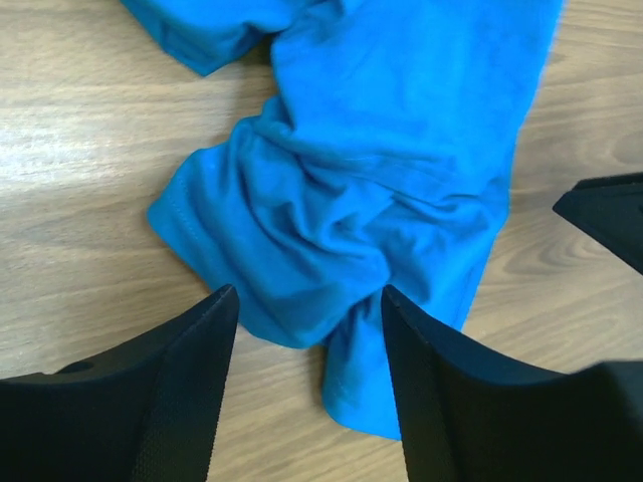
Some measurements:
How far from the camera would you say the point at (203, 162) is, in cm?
15.8 cm
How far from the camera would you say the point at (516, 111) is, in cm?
17.7 cm
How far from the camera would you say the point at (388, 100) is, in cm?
15.8 cm
